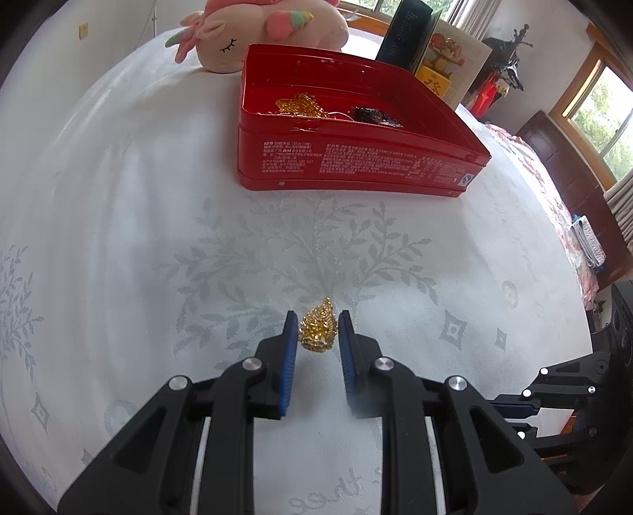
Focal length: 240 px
range to the surface at (390, 71) = 286 millimeters
the small gold beaded ornament at (318, 335) range from camera = 123 millimeters
camera-nearest of the red tin at (356, 166) and the surface at (141, 335) = the surface at (141, 335)
